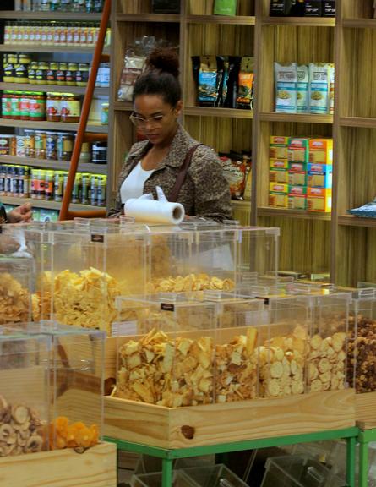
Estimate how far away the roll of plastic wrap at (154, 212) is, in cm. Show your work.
Opposite edges: (124, 207), (184, 216)
Actual size ≈ 19.8 cm
Size in pixels = √((184 - 124)² + (216 - 207)²) = 61 px
Focal length ≈ 1610 px
Depth = focal length × actual size / size in pixels = 1610 × 19.8 / 61 = 522.6 cm
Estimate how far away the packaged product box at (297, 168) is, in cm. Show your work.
Opposite edges: (288, 167), (307, 167)
Actual size ≈ 9.1 cm
Size in pixels = 307 - 288 = 19 px
Depth = focal length × actual size / size in pixels = 1610 × 9.1 / 19 = 771.1 cm
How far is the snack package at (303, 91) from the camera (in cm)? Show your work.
Opposite edges: (302, 64), (302, 113)
Actual size ≈ 23.3 cm
Size in pixels = 113 - 64 = 49 px
Depth = focal length × actual size / size in pixels = 1610 × 23.3 / 49 = 765.6 cm
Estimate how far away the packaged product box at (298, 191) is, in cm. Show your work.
Opposite edges: (288, 190), (306, 191)
Actual size ≈ 8.8 cm
Size in pixels = √((306 - 288)² + (191 - 190)²) = 18 px
Depth = focal length × actual size / size in pixels = 1610 × 8.8 / 18 = 787.1 cm
